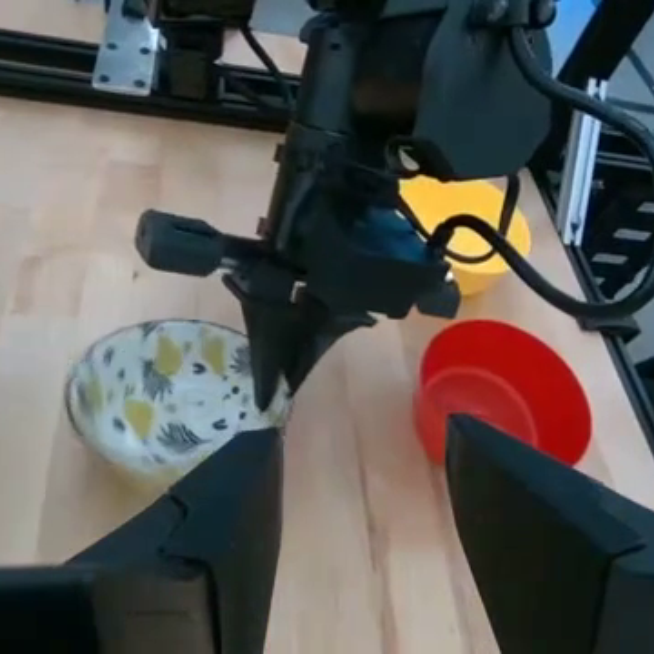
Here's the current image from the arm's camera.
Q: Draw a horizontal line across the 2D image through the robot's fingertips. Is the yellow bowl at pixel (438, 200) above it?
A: yes
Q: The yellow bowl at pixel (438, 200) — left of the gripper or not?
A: no
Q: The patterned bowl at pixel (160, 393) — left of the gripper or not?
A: yes
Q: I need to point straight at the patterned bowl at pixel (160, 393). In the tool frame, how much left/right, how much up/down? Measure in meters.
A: 0.092 m to the left and 0.090 m down
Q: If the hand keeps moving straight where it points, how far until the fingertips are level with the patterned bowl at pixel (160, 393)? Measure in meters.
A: about 0.206 m
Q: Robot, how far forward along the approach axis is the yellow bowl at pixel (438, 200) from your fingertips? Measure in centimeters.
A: about 42.7 cm
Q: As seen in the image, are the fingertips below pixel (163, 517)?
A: no
